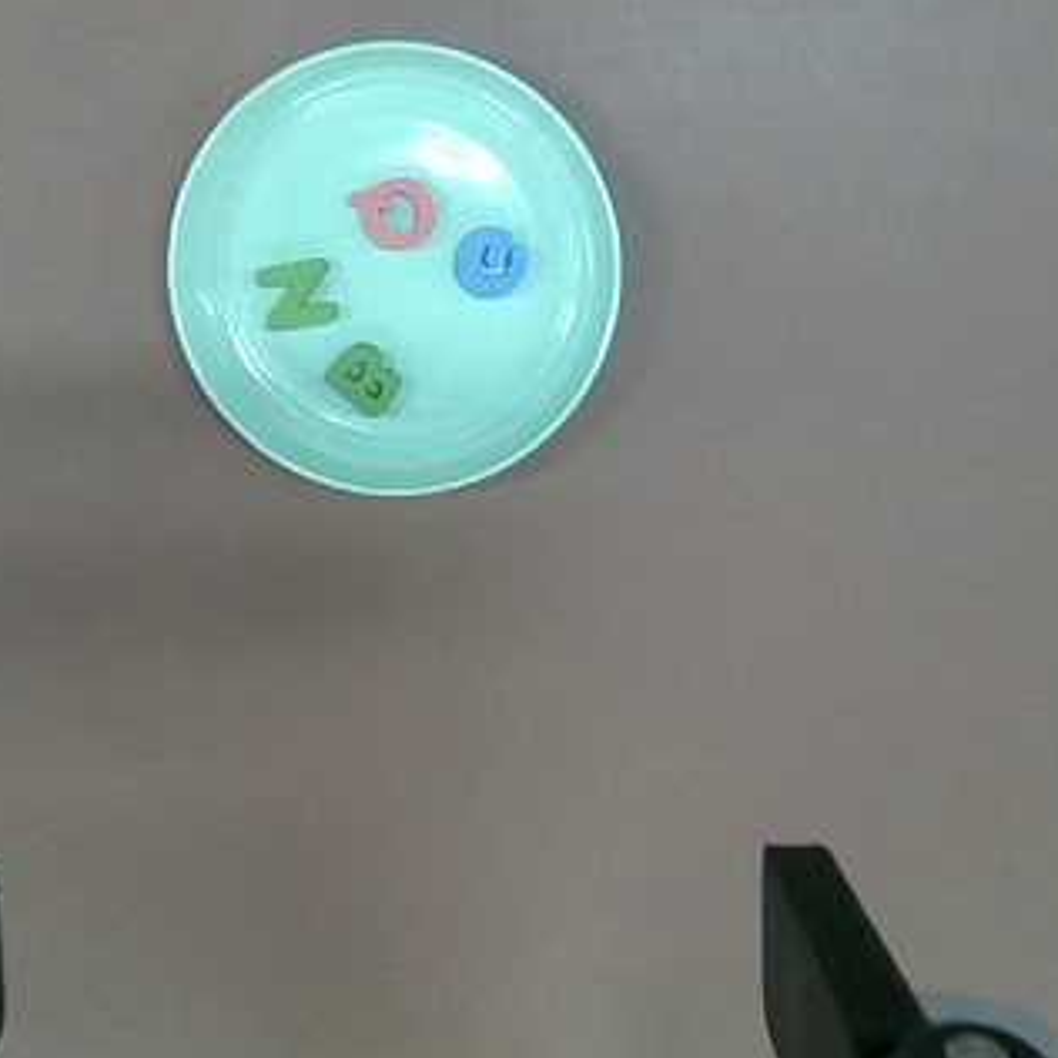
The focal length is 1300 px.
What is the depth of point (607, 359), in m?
0.59
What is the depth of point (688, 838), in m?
0.63
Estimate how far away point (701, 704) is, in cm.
61.8
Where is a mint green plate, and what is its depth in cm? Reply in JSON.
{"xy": [396, 246], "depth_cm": 58.5}
